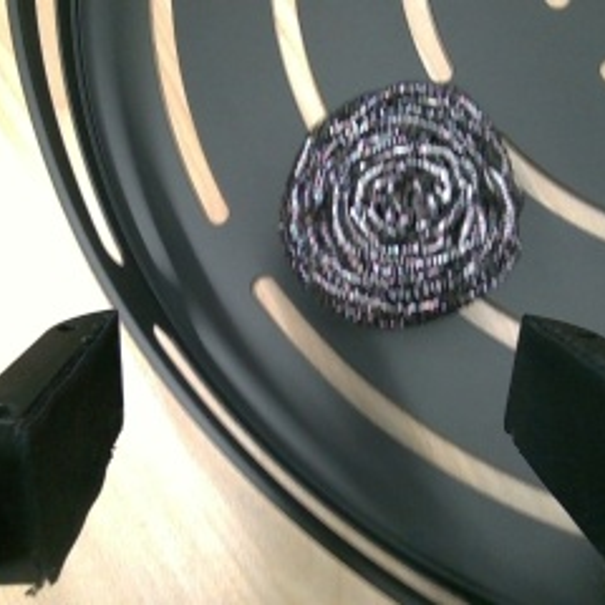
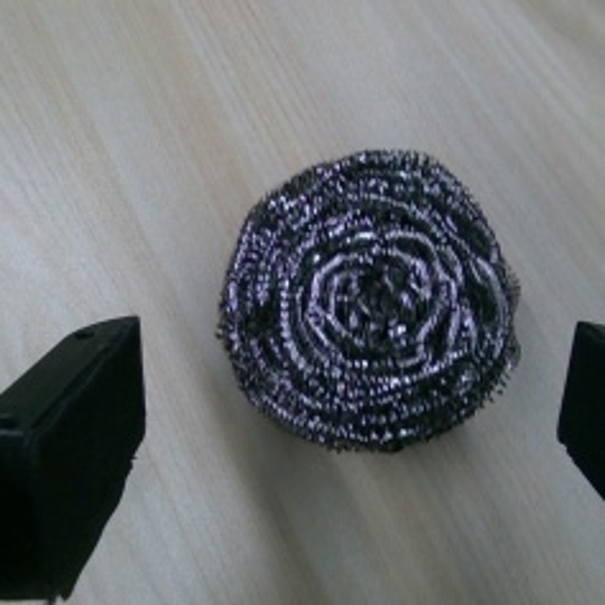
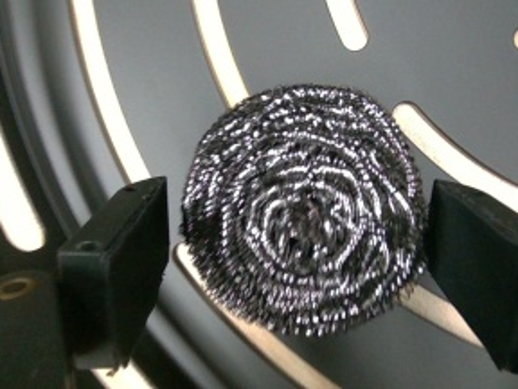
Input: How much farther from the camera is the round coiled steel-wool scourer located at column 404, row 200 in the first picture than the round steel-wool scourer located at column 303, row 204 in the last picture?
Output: 5.1cm
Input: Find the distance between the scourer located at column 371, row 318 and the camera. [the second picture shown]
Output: approximately 9.8cm
